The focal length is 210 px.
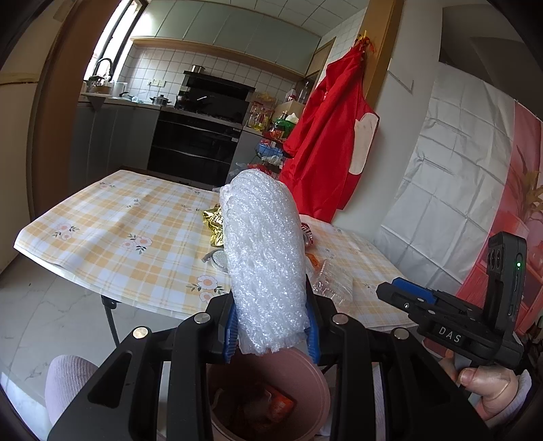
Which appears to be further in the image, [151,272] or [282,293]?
[151,272]

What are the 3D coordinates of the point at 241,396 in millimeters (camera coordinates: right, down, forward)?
(-81, 486, 445)

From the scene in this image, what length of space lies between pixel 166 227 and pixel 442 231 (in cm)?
112.7

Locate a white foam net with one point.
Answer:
(264,257)

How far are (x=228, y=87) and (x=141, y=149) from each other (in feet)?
4.091

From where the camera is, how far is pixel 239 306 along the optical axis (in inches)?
3.73

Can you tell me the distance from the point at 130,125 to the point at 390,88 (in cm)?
226.3

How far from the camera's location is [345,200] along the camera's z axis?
0.879 meters

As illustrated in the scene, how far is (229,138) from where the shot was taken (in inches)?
77.74

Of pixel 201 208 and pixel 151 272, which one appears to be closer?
pixel 151 272

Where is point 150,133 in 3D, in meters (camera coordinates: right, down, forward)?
(-1.234, -0.946, 1.748)

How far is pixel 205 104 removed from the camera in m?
2.086

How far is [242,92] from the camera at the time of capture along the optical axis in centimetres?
214.3

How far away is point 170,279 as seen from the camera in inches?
13.15

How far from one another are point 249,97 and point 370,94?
1924 millimetres

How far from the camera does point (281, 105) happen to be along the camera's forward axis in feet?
6.705

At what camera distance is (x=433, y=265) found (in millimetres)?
788

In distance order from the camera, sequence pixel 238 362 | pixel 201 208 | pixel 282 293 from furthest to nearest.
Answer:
pixel 201 208 → pixel 238 362 → pixel 282 293
